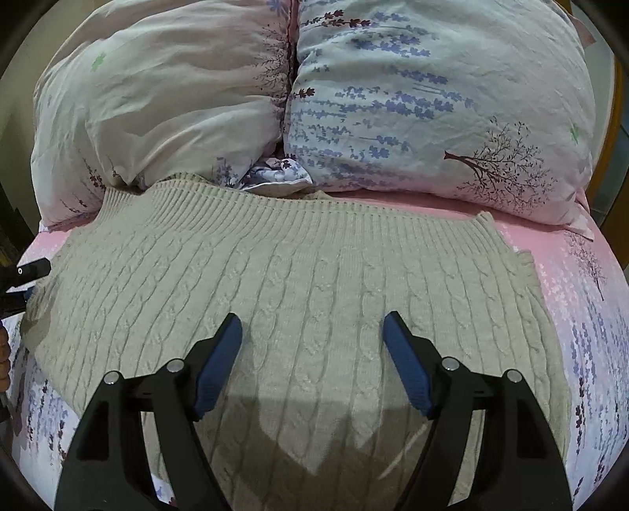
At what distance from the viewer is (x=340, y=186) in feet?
0.712

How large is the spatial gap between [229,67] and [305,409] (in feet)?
0.861

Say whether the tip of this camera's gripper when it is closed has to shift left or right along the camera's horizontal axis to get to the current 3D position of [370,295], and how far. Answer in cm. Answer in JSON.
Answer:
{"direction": "right", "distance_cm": 3.1}

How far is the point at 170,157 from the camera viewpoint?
0.637ft

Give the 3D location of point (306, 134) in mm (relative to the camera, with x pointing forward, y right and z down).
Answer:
(201, -7, -112)

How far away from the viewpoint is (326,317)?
12.1cm

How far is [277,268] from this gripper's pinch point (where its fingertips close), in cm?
4.0

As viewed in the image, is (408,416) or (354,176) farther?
(354,176)

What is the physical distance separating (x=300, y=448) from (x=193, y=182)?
225 millimetres

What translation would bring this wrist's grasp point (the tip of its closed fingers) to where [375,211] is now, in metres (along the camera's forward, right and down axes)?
(0.059, 0.049, -0.073)

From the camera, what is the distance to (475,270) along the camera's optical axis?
138mm

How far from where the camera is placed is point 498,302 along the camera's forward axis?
119 mm

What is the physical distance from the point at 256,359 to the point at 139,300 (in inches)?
3.35

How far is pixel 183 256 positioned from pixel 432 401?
6.31 inches

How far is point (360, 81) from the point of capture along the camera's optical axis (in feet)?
0.525

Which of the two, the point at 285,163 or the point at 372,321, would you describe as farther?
the point at 285,163

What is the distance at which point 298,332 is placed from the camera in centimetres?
11.5

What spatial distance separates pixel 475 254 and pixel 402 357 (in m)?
0.111

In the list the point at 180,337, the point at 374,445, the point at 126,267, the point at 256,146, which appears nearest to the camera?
the point at 374,445

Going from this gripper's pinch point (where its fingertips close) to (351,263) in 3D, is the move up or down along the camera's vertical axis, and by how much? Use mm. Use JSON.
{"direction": "up", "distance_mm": 33}

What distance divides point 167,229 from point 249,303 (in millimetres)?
103

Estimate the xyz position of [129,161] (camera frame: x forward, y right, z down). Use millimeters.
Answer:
(188, -197, -102)

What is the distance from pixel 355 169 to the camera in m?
0.201

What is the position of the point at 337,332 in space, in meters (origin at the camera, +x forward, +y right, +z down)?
(0.115, 0.012, 0.038)

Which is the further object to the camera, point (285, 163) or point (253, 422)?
point (285, 163)

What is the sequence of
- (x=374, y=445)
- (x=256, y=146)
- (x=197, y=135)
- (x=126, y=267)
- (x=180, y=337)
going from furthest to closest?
(x=256, y=146), (x=197, y=135), (x=126, y=267), (x=180, y=337), (x=374, y=445)

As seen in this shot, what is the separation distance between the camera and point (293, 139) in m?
0.215
